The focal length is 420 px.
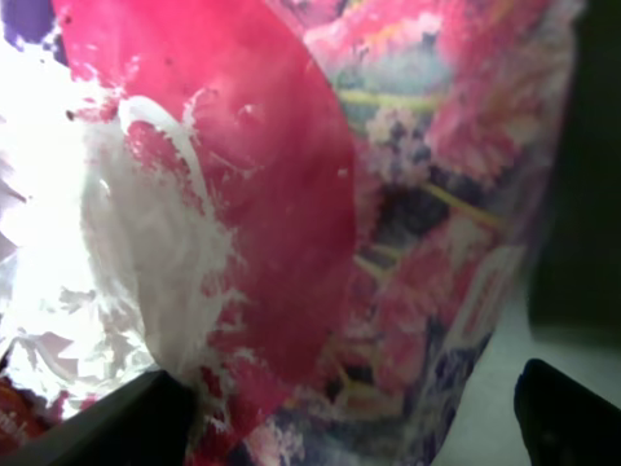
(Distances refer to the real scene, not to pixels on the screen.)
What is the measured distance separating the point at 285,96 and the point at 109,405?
0.198 ft

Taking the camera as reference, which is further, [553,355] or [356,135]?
[553,355]

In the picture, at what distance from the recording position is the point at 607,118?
0.082 metres

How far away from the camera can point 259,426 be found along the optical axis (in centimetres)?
7.1

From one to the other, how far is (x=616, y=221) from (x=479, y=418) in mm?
66

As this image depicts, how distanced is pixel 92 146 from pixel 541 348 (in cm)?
10.7

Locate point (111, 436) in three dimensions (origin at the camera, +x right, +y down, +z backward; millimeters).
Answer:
(-32, 33, -71)

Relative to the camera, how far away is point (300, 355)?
2.41 inches

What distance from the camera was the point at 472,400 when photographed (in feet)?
0.376

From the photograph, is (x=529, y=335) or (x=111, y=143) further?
(x=529, y=335)

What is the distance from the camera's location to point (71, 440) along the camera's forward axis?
0.065 m

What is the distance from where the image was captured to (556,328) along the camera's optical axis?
0.099 meters

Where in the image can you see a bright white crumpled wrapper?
[51, 259]

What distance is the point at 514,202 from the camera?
0.155 ft

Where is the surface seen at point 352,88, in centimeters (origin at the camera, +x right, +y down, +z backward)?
(0.5, -1.6, -4.6)

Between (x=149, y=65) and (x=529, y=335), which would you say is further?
(x=529, y=335)

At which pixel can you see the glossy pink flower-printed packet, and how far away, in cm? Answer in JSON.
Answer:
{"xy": [283, 194], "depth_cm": 5.3}

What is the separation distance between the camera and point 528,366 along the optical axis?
87 mm

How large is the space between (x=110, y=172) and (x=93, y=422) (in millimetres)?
40
